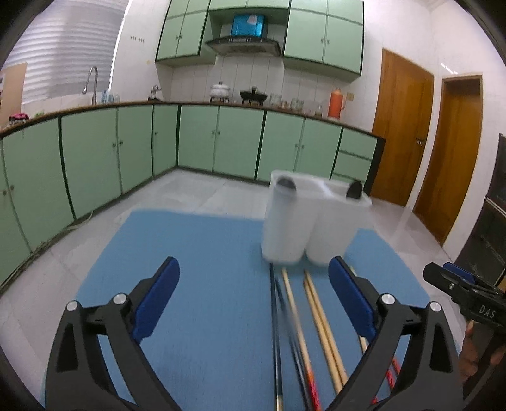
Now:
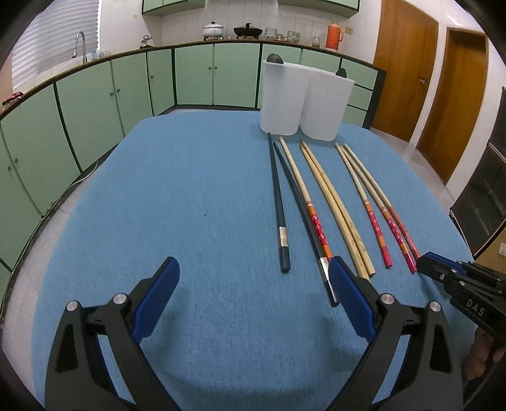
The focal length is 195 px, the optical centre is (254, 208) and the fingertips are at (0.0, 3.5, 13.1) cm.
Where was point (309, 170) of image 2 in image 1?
[310, 317]
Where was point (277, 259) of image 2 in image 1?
out of view
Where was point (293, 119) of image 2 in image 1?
[298, 247]
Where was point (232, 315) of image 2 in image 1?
out of view
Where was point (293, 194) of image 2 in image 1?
[292, 355]
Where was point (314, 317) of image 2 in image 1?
out of view
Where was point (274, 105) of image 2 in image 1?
[280, 233]
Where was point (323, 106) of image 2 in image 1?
[332, 234]
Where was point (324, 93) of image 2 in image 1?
[334, 220]
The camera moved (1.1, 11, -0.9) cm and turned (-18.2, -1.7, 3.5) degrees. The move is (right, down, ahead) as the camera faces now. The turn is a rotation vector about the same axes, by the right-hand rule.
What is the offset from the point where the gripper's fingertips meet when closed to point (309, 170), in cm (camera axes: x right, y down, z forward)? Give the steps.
Same point in image 1: (310, 317)
Lens distortion: too large to triangulate
Depth by eye ≈ 24.4 cm
Right of the camera ≈ 7.1 cm
Down from the camera ≈ -4.9 cm
From the fingertips = (right, down, depth) - fingertips = (7.1, -4.9, 24.4) - (0.0, 3.5, 13.1) = (7.1, -8.4, 11.3) cm
Is that point where the fingertips would close? no
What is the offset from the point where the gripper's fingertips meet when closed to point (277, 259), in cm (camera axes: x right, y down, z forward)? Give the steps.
Same point in image 1: out of view, so can't triangulate
Depth by eye ≈ 15.2 cm
Right of the camera = (x - centre x) · depth / focal length = (277 - 254) · 15.2 / 195 = 1.8 cm
Down from the camera = (y - centre y) · depth / focal length = (259 - 208) · 15.2 / 195 = 4.0 cm
From the fingertips = (right, down, depth) - fingertips = (1.8, 4.0, 15.2) - (0.0, 3.5, 13.1) = (1.8, 0.5, 2.1) cm
Is that point where the fingertips would close? no
